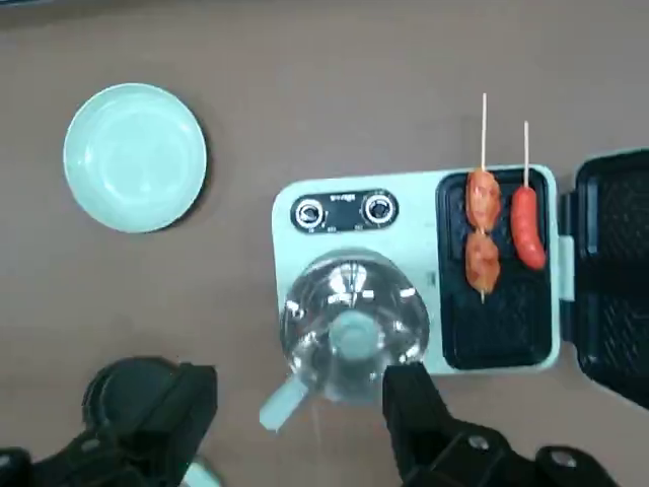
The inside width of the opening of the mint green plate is 7.4 in.
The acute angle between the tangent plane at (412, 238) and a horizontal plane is 1 deg.
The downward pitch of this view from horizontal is 85 deg.
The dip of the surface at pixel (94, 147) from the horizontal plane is 10 deg.
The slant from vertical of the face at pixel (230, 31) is 90 deg.
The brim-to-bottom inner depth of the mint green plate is 0.6 in.
